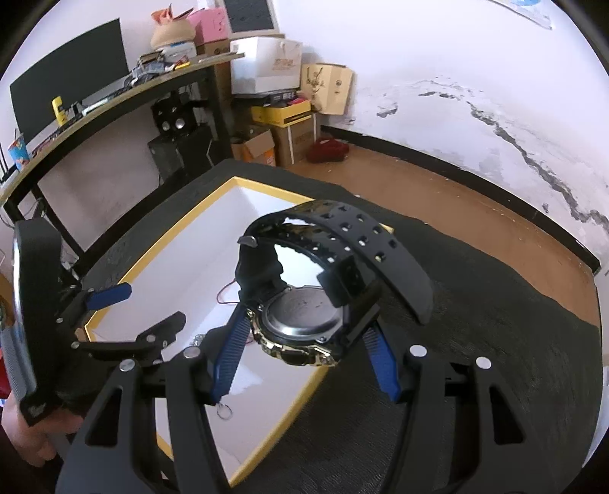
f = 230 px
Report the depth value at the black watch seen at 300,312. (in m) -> Looks like 0.110 m.
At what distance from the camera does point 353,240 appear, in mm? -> I'd estimate 82 mm.
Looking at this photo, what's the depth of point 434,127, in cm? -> About 111.1 cm.
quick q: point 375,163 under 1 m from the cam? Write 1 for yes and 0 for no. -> 0
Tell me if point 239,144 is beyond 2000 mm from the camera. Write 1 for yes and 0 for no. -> 0
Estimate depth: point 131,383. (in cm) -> Looks like 5.2 cm.
